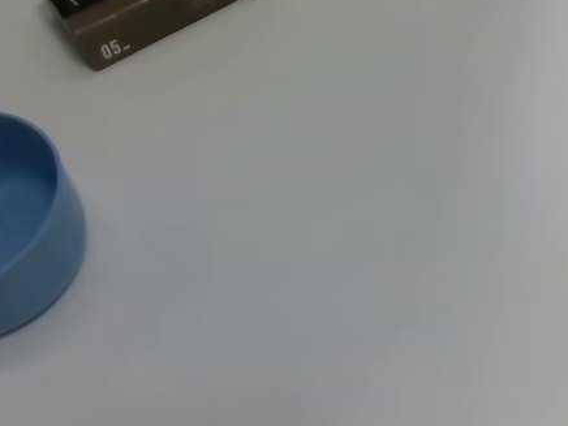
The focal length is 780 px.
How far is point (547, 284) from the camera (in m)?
0.380
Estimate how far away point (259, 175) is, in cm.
43.5
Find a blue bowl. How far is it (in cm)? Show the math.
Location: (3, 219)
Edges: (22, 119), (22, 327)
Span in the image = 327 - 119 = 208 px
True span: about 10.2 cm
Distance from the camera = focal length * true span / span in the image = 780 * 10.2 / 208 = 38.2 cm
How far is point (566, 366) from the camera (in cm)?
35.4
